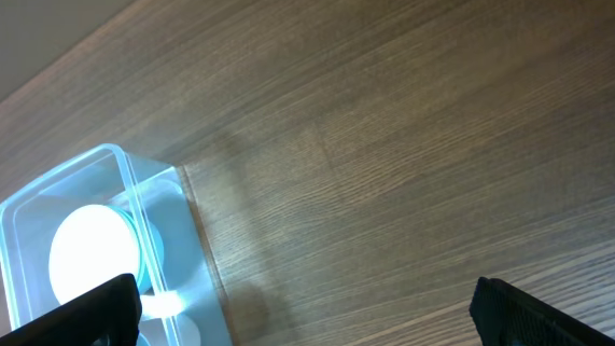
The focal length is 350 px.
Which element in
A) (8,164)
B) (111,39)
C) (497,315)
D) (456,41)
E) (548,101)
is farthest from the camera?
(8,164)

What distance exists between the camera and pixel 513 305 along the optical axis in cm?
7.8

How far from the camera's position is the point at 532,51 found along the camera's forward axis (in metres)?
0.319

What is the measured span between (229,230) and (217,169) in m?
0.072

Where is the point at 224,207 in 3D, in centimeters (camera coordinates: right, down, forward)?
(-9.5, 3.9, 40.6)

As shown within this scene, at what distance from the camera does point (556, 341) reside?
0.065 m

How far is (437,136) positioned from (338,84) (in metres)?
0.118

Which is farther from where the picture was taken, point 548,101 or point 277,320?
point 277,320

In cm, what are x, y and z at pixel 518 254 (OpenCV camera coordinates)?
(18.9, 7.3, 30.8)

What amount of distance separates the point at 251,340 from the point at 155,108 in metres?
0.304

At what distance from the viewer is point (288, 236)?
0.379 metres

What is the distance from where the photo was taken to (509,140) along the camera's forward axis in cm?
31.9

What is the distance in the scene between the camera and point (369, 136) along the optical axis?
0.361 metres

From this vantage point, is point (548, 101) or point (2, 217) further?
point (2, 217)

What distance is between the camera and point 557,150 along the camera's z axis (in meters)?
0.306

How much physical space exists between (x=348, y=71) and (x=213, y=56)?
174 millimetres

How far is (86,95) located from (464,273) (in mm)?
527

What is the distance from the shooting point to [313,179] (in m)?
0.375

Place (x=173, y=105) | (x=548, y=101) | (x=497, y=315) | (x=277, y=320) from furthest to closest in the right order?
1. (x=173, y=105)
2. (x=277, y=320)
3. (x=548, y=101)
4. (x=497, y=315)

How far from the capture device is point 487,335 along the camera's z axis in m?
0.089

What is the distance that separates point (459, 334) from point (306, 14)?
36.7cm

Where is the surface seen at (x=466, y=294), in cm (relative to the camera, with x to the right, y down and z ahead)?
(14.6, 11.2, 31.9)

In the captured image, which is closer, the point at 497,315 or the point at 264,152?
the point at 497,315
